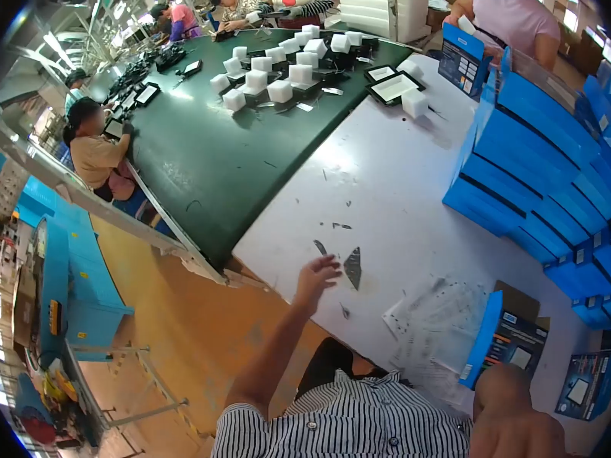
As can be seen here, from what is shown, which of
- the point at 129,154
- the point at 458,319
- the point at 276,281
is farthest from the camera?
the point at 129,154

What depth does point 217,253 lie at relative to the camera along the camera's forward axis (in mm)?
644

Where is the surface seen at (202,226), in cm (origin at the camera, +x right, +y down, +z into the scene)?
(-32.2, -0.9, 68.3)

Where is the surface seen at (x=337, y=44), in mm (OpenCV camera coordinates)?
(126, -778, 754)

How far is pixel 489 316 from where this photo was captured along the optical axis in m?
0.390

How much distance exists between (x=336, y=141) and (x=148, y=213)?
145.9 cm

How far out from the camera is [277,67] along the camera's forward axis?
823 mm

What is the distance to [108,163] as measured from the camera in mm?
952

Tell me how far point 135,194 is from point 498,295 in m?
1.828

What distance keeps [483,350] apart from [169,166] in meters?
1.194

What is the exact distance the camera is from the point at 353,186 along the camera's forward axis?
0.619m

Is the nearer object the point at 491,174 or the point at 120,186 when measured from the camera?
the point at 491,174

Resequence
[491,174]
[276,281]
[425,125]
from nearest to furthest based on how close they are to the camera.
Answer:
[491,174] < [276,281] < [425,125]

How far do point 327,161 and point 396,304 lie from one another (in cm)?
43.1

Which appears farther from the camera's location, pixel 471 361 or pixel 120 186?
pixel 120 186

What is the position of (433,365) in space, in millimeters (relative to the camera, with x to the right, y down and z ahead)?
(284, 306, 403)

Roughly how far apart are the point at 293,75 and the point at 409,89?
0.423 metres

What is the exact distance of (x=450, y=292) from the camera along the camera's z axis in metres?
0.449

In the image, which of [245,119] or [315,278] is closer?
[315,278]

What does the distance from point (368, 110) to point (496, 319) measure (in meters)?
0.724

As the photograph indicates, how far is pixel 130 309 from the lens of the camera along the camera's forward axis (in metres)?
1.516

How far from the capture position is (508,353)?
31.2 centimetres

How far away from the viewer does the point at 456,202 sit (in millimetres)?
478
